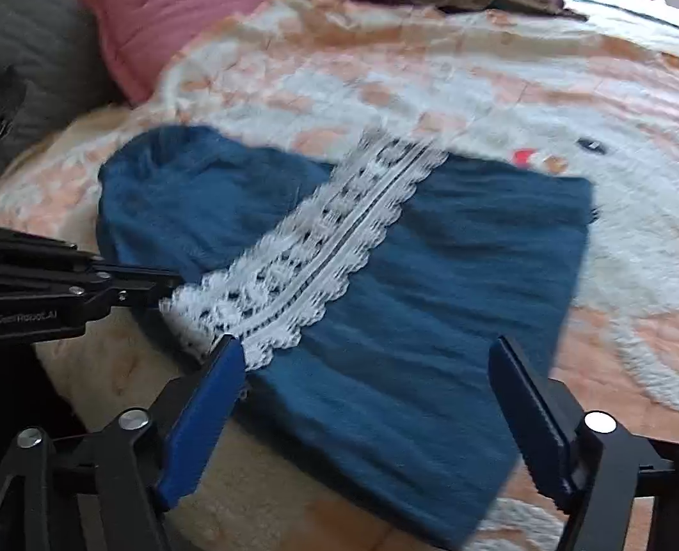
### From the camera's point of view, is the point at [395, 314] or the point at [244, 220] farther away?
That's the point at [244, 220].

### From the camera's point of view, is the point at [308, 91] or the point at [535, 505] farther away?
That's the point at [308, 91].

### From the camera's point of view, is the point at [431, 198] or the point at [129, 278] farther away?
That's the point at [431, 198].

